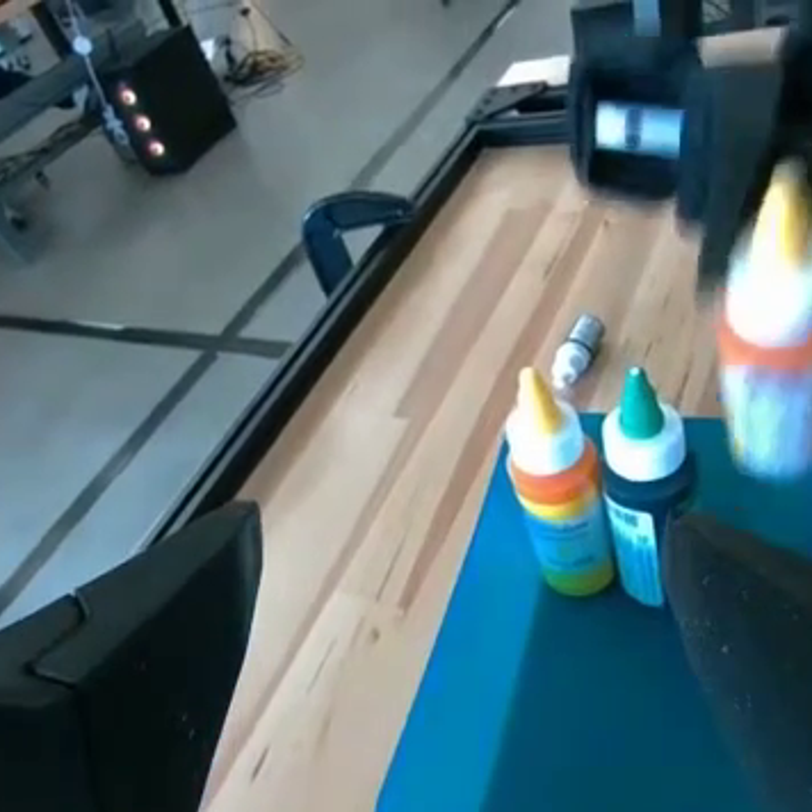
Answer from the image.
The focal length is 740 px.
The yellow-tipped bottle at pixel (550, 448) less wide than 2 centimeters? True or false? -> False
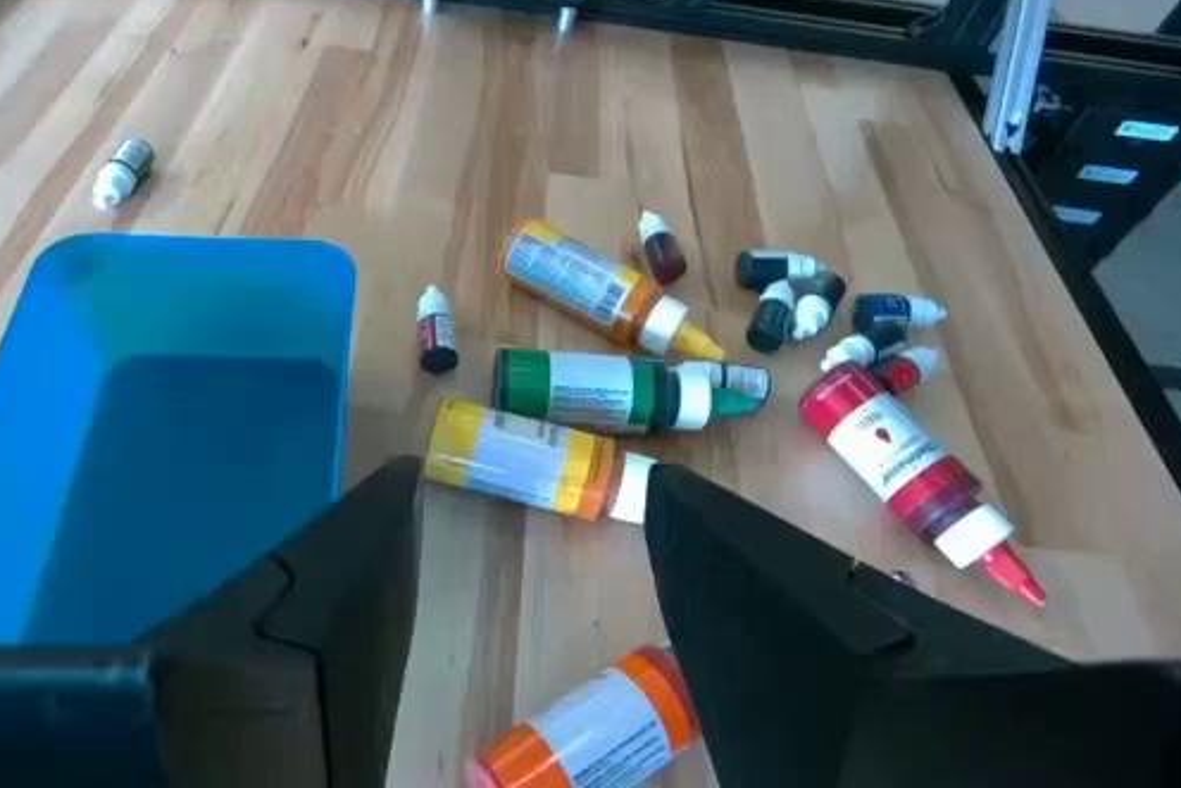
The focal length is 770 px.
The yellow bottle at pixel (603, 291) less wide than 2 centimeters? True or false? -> False
